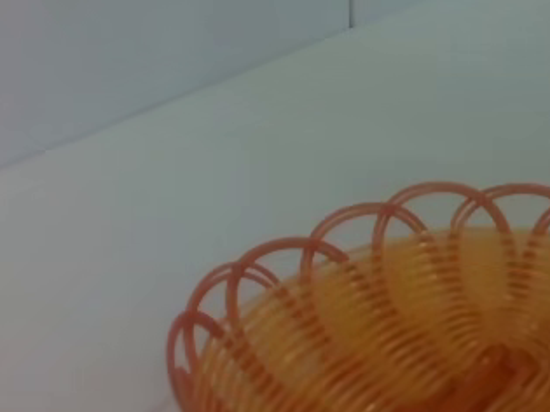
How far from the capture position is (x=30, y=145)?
521mm

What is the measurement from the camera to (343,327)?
0.343 m

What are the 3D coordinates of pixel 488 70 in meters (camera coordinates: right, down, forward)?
(0.126, -0.080, 0.621)

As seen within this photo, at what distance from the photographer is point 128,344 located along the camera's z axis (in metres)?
0.384

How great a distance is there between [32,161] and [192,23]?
118mm

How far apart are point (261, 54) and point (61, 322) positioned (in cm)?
27.6

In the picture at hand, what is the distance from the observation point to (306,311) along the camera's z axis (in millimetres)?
338

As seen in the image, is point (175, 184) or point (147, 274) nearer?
point (147, 274)

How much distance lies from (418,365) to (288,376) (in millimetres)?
44

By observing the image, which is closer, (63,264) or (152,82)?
(63,264)

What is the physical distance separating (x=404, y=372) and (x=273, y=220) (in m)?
0.138

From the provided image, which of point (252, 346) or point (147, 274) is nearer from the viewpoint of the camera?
point (252, 346)

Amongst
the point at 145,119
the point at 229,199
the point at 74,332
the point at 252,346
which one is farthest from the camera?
the point at 145,119

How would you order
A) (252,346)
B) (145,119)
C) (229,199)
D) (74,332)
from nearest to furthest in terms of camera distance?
(252,346) < (74,332) < (229,199) < (145,119)

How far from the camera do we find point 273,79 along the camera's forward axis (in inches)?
24.33

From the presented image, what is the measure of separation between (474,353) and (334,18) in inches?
14.54

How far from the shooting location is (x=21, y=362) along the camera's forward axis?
1.243 ft

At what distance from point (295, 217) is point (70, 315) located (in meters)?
0.111

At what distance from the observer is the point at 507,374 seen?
33.8 centimetres

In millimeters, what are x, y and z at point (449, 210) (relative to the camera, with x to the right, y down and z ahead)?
(75, 2, 459)

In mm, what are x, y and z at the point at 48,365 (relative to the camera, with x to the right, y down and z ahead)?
(-78, 55, 376)

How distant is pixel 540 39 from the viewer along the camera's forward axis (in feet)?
2.187

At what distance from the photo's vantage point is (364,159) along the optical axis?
20.24 inches
